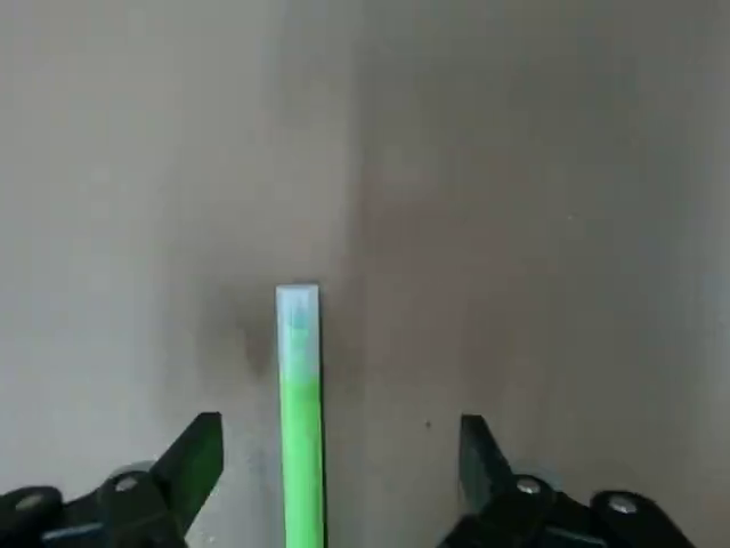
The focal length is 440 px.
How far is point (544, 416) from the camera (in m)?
0.175
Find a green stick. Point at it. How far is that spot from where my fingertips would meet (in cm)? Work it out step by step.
Where the fingertips would meet: at (343, 424), depth: about 15.6 cm
Green stick: at (298, 301), depth: about 16.2 cm
Ahead = object depth - fingertip depth = 16.2 - 15.6 = 0.6 cm
Right of the fingertips: about -1.7 cm
Down from the fingertips: about -4.3 cm
Straight-line distance = sqrt(ahead^2 + right^2 + down^2) = sqrt(0.6^2 + (-1.7)^2 + (-4.3)^2) = 4.7 cm
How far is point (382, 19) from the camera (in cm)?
15.1
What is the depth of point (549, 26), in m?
0.151
